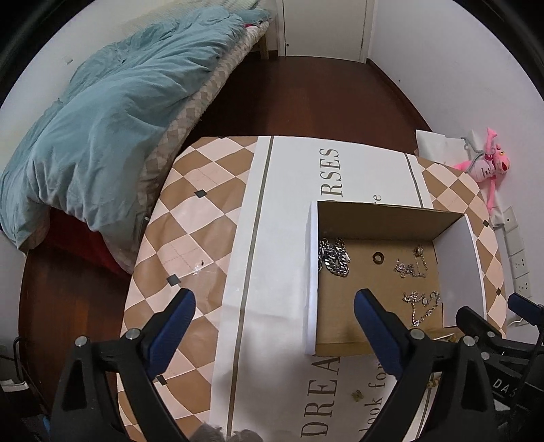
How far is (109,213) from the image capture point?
0.728 ft

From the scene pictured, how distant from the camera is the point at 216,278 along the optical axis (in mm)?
214

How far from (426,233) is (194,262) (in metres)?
0.27

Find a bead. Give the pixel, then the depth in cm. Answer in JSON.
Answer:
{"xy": [411, 267], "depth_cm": 20.2}

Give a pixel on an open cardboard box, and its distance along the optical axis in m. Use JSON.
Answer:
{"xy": [384, 221], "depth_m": 0.185}

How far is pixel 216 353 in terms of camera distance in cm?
17.9

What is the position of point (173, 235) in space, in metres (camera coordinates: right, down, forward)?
(-0.124, 0.005, 0.240)

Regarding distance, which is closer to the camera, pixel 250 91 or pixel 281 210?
pixel 281 210

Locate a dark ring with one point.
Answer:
(378,257)

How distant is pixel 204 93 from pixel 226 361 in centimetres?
58.3

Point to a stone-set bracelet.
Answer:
(422, 304)

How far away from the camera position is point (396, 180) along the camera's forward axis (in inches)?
10.22

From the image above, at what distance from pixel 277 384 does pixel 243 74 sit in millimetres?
1891

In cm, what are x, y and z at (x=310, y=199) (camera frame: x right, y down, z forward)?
(4.7, -3.9, 25.1)

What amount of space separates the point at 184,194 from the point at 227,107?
44.16 inches

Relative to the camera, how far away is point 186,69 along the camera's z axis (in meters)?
0.34

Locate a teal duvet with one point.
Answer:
[102, 119]

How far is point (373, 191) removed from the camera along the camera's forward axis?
25.2 centimetres

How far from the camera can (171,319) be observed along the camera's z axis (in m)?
0.08

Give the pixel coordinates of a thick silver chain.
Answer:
(335,260)

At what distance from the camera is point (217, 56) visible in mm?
464

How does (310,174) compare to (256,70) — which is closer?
(310,174)

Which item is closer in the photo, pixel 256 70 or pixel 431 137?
pixel 431 137
